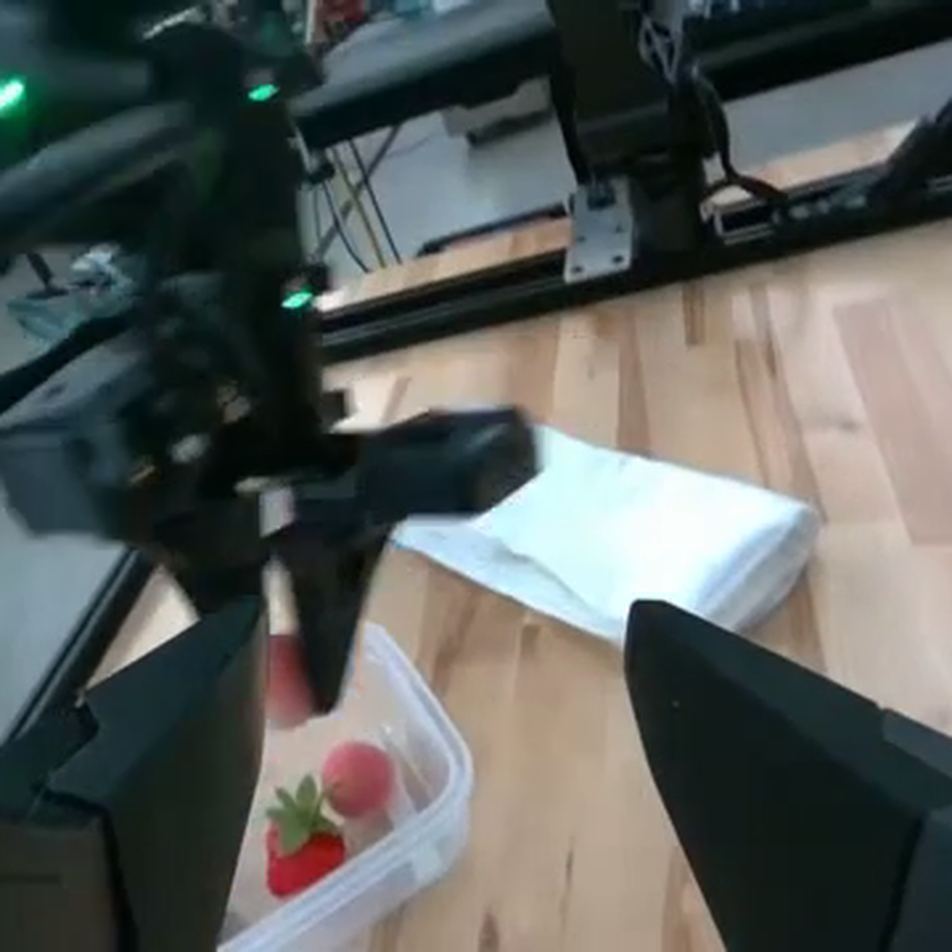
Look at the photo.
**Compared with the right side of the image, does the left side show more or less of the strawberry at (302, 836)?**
More.

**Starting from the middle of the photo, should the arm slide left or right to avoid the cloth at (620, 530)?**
Left.

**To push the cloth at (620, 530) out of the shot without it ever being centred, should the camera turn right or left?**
Left.

